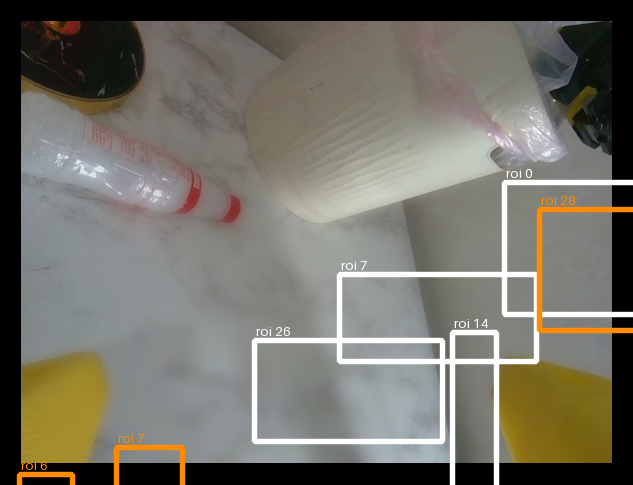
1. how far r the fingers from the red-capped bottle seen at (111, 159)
approx 0.255 m
